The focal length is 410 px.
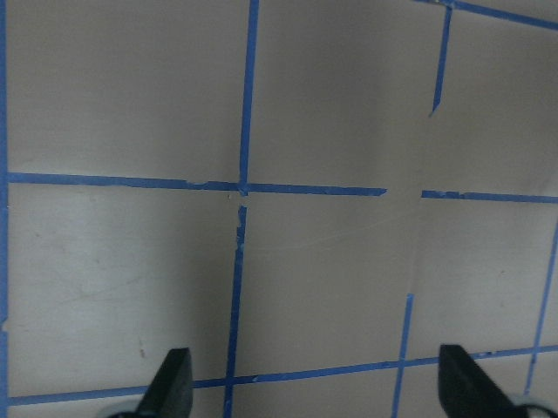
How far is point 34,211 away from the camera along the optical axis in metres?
0.404

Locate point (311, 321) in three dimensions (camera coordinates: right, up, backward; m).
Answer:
(0.033, -0.145, -0.522)

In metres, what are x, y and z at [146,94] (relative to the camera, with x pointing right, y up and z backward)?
(-0.141, 0.116, -0.413)

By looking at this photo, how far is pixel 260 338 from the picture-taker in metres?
0.505

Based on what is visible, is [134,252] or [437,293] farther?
[437,293]

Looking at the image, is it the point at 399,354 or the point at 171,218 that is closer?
the point at 171,218

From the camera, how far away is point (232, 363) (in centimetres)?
49.9

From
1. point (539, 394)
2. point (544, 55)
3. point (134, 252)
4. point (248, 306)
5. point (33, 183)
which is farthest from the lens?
point (539, 394)

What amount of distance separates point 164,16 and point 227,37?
6.5 centimetres

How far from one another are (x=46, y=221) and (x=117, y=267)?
8.3 centimetres

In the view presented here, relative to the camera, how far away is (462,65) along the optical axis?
51.0cm

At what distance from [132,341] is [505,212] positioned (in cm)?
52.0

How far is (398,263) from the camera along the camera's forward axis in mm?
543

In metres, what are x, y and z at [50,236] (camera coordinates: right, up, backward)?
(-0.239, -0.028, -0.412)

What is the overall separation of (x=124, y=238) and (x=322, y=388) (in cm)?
32.6

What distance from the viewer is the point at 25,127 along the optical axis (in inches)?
15.25

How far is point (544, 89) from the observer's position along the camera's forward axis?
554mm

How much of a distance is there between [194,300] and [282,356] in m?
0.139

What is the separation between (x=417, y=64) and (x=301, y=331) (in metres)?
0.360

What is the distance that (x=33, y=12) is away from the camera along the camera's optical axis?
14.61 inches

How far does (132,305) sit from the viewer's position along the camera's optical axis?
0.451 meters

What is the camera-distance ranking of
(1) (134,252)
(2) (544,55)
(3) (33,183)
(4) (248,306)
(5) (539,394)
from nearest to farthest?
1. (3) (33,183)
2. (1) (134,252)
3. (4) (248,306)
4. (2) (544,55)
5. (5) (539,394)

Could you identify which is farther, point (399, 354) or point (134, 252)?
point (399, 354)
